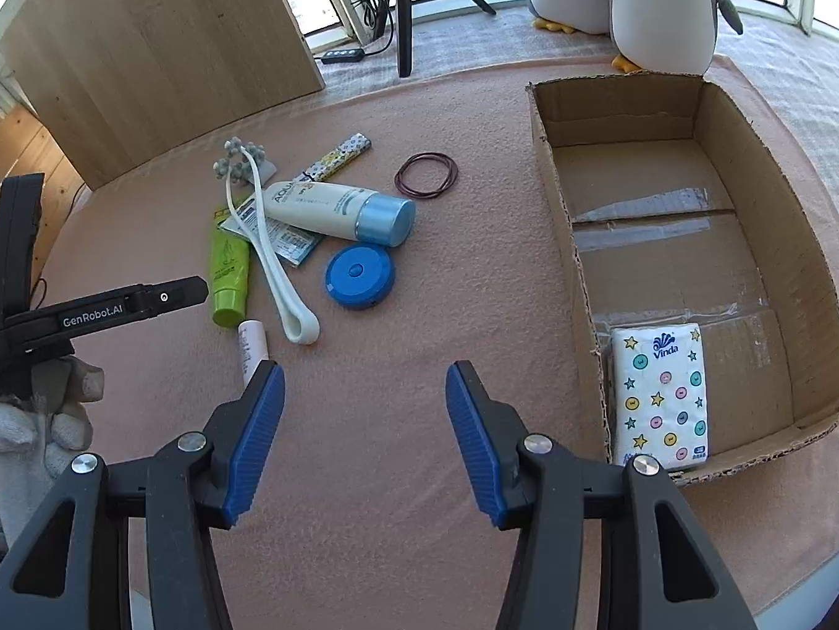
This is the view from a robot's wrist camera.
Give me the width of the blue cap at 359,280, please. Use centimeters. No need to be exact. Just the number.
5

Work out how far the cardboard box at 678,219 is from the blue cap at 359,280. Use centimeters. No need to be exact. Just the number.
24

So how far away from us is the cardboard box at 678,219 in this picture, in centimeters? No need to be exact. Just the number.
20

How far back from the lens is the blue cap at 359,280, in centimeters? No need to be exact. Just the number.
26

